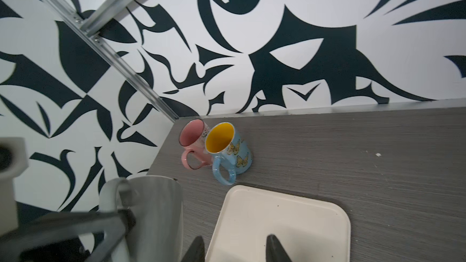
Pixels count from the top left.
Is the target, the cream plastic tray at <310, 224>, left or right of where the fingers are?
Answer: right
The pink mug at <189, 138> closer than 600mm to the fingertips?
Answer: yep
If we only count the gripper's forward direction, how far is the blue butterfly-print mug at <237, 161> from the fingertips? Measure in millimetres. No need to be exact.
Answer: around 312mm
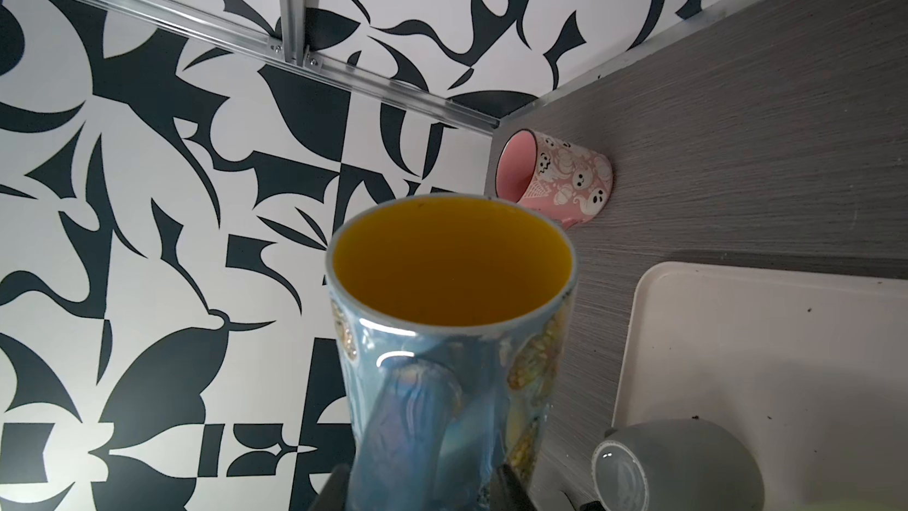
Is the target, the pink ghost-patterned ceramic mug, left or right of where the fingers are?
Answer: right
If we only count the gripper's forward direction, how far is the pink ghost-patterned ceramic mug from the fingertips? Measure in millimetres. No need to be exact.
Answer: around 350mm
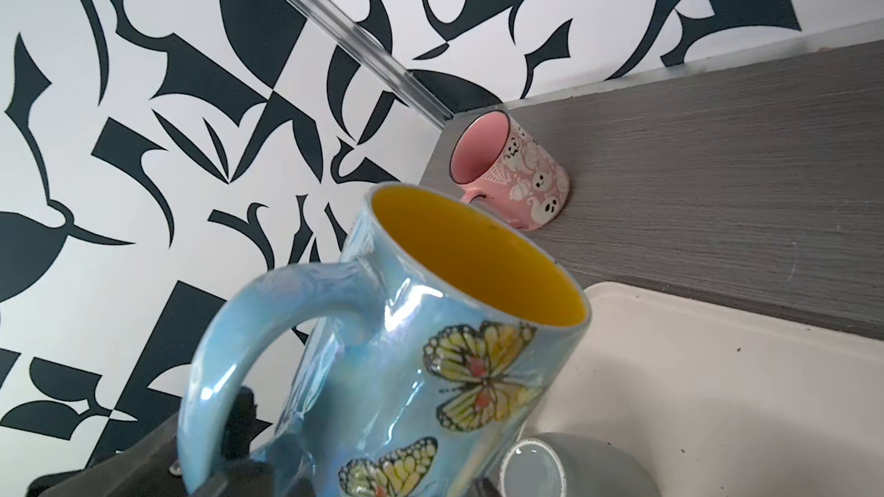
Is the target, the pink ghost-patterned ceramic mug, left or right of where the fingers are?
Answer: right
If we only count the gripper's forward direction, how far is the pink ghost-patterned ceramic mug from the fingertips? Measure in millimetres. No need to be exact.
Answer: around 362mm
